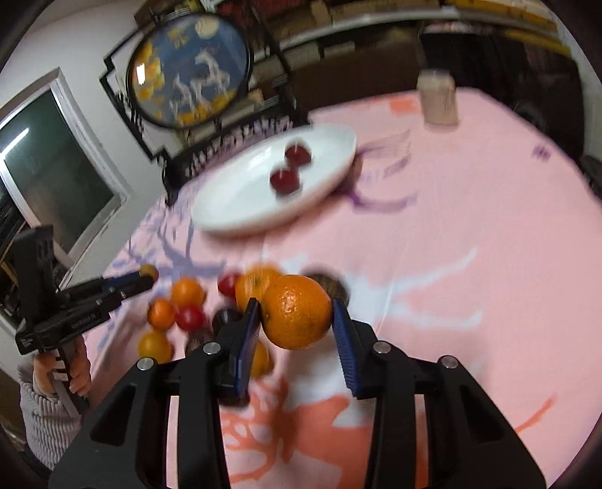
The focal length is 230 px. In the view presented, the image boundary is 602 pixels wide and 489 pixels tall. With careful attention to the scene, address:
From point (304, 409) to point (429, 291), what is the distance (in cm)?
11.6

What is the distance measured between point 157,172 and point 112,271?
1.10 meters

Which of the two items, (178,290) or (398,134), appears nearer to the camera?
(178,290)

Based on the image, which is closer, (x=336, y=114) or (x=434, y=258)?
(x=434, y=258)

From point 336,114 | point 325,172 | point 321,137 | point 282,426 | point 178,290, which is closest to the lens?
point 282,426

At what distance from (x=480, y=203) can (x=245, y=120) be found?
1.582 feet

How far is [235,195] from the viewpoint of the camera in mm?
358

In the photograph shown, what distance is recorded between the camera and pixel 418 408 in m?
0.10

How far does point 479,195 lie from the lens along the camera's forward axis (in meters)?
0.17

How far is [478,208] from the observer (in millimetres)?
163

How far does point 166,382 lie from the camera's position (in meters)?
0.06

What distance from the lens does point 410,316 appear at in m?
0.14

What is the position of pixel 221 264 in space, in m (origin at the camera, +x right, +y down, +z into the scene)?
(-0.087, 0.021, 0.255)

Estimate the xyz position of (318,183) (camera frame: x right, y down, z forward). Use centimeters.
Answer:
(2.0, -6.0, 21.9)

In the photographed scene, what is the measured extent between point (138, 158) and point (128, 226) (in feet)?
1.39

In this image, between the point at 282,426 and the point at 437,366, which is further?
the point at 282,426

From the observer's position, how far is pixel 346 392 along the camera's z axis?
0.393ft

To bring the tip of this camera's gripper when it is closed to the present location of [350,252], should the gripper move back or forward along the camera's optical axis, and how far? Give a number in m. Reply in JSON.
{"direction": "forward", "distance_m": 0.068}

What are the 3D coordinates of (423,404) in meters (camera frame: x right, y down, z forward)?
(0.072, 0.091, 0.095)

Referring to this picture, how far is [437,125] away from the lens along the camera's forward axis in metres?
0.28

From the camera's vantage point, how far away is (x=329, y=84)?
0.93 meters

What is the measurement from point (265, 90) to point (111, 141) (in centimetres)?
95.8

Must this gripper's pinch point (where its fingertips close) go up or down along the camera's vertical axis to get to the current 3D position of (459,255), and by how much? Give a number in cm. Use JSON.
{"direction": "up", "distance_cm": 2.9}

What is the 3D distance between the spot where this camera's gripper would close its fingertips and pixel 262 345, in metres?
0.04

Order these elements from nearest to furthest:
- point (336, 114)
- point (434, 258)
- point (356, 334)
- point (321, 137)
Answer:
point (356, 334), point (434, 258), point (321, 137), point (336, 114)

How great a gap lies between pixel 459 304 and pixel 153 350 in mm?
255

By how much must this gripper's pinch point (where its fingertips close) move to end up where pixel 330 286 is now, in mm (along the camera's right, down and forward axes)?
(21, -8, 28)
